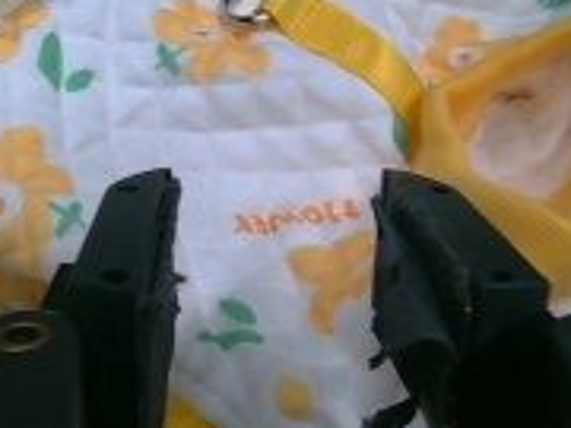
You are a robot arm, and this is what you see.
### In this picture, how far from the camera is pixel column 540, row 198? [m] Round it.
Roughly 0.16m from the viewpoint.

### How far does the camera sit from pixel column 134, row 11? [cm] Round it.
Its depth is about 15cm.

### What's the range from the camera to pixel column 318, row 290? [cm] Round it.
Estimated at 12cm.

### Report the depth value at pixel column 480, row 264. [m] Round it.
Somewhere near 0.08m.

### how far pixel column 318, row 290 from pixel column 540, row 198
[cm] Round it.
The distance is about 6cm.

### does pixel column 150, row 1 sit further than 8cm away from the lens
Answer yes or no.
Yes

